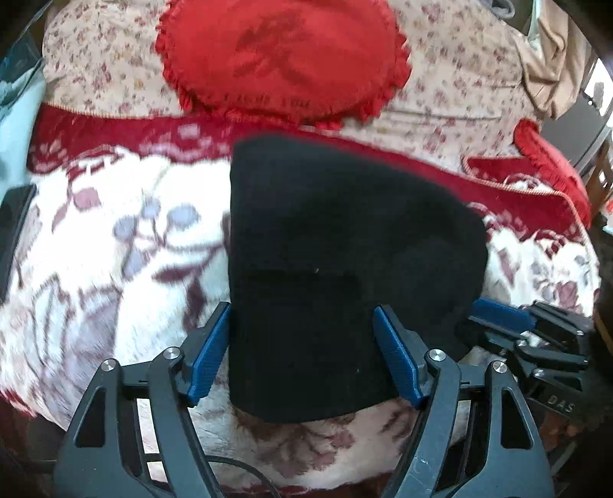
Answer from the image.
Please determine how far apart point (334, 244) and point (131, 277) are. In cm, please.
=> 14 cm
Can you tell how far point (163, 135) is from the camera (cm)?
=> Around 22 cm.
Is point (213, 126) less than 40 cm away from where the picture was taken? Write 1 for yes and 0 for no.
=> 1
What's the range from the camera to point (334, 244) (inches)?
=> I'd say 5 in.
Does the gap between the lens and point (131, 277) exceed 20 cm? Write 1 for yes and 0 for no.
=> 0
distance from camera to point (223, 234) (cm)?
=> Looks like 17 cm.
